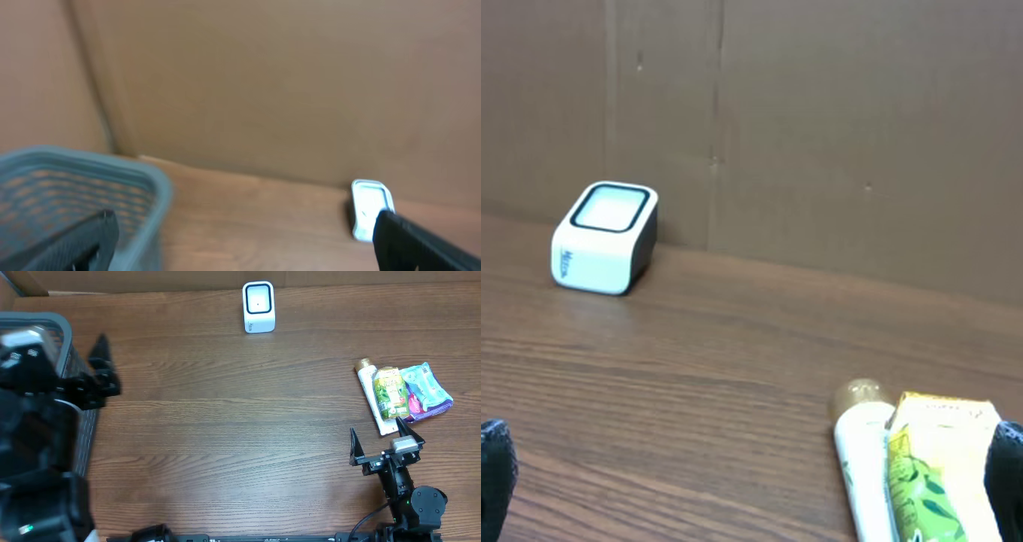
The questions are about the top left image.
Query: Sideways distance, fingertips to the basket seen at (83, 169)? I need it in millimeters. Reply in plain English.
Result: The arm's lateral step to align the jaws with the basket seen at (83, 169) is 257 millimeters left.
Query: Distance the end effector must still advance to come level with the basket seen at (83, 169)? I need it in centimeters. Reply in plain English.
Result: Depth-wise, along the approach, the basket seen at (83, 169) lies in front of the fingers by 25.8 centimeters.
